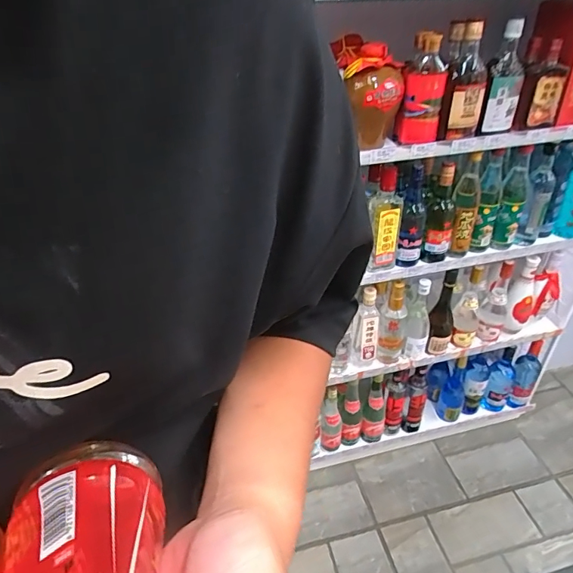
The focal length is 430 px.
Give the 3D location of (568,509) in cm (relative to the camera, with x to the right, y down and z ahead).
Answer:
(83.8, 66.5, 129.3)

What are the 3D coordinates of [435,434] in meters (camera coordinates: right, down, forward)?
(0.492, 0.489, 1.439)

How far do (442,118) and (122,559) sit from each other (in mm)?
901

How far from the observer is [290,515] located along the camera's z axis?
218mm

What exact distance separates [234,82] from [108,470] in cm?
18.9

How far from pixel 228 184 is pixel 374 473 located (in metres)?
1.385

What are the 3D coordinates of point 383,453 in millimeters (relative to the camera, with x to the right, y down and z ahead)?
(319, 549, 1426)

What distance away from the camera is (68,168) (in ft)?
0.519

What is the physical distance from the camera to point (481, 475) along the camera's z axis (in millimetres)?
1388

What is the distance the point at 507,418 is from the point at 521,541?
403 mm

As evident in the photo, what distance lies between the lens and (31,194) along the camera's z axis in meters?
0.154

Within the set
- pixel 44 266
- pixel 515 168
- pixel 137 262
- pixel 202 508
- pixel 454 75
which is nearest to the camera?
pixel 44 266

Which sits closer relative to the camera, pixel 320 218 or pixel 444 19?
pixel 320 218

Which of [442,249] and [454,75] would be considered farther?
[442,249]

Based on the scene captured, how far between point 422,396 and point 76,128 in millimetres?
1324

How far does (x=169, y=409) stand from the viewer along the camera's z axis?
0.246m

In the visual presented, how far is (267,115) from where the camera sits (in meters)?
0.208

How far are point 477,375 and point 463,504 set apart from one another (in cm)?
39.0

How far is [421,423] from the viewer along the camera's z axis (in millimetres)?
1437

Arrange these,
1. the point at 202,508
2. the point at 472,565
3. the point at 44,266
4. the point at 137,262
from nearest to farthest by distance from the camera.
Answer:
the point at 44,266 < the point at 137,262 < the point at 202,508 < the point at 472,565

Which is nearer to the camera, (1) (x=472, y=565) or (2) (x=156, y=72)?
(2) (x=156, y=72)

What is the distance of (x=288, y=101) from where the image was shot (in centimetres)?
21.2

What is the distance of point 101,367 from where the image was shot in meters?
0.187
